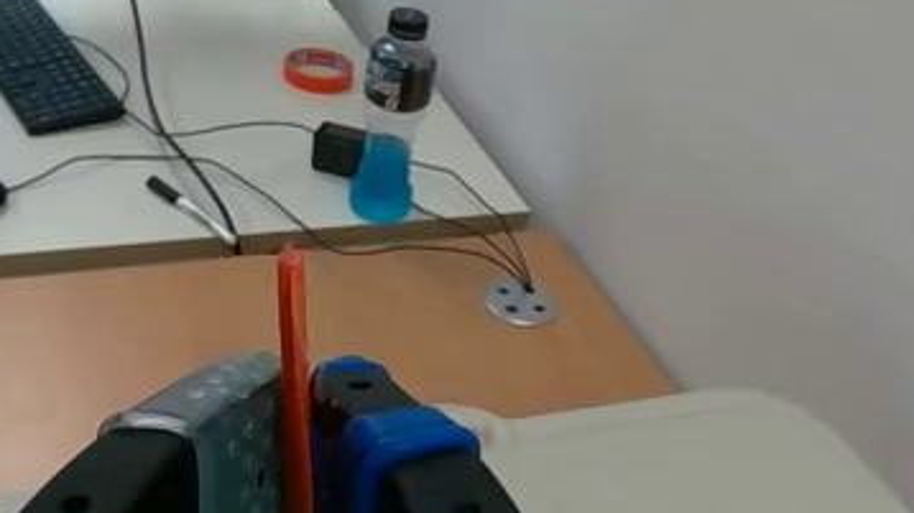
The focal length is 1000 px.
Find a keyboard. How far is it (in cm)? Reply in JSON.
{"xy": [21, 47], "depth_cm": 121.6}
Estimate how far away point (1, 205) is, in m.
1.00
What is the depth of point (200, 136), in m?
1.15
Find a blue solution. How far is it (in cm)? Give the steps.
Pixel: (379, 192)
Edge pixels: (380, 136), (380, 223)
Span in the image = 223 - 136 = 87 px
True span ≈ 9.2 cm
Distance from the camera = focal length · true span / span in the image = 1000 · 9.2 / 87 = 105.7 cm
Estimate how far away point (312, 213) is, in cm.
106.9
